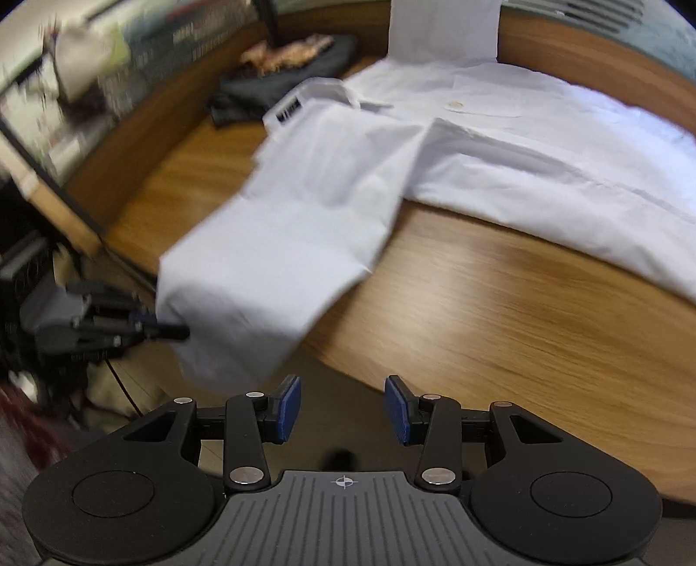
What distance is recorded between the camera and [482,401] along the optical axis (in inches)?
8.41

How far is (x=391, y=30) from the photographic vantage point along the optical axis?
0.46 meters

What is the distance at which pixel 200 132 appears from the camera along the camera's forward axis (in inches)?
20.72

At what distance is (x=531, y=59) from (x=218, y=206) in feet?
1.86

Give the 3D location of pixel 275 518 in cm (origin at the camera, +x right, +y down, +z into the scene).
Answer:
(-1.2, 3.9, 4.3)

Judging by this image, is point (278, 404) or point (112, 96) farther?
point (112, 96)

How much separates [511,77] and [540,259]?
35.8 centimetres

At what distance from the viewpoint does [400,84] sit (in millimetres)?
434

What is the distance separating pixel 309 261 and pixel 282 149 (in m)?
0.18

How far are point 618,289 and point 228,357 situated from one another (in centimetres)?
38.4

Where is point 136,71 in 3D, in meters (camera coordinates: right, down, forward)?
(-0.364, -0.380, 0.389)

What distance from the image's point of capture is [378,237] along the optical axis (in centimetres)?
29.6

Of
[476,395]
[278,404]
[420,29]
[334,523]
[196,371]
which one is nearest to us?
[334,523]

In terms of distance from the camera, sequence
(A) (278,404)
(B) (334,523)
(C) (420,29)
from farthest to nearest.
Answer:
(C) (420,29)
(A) (278,404)
(B) (334,523)

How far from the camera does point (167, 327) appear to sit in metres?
0.28

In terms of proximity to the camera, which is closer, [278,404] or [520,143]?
[278,404]

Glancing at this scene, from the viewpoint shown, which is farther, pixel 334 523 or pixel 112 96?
pixel 112 96

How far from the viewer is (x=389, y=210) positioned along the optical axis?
30.6 cm

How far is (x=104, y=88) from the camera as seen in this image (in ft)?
1.14

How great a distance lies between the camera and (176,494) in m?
0.04

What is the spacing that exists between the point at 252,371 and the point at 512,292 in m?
0.25

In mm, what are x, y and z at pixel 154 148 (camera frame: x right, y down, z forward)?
(-348, -250, 478)

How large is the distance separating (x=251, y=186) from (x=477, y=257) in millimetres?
268
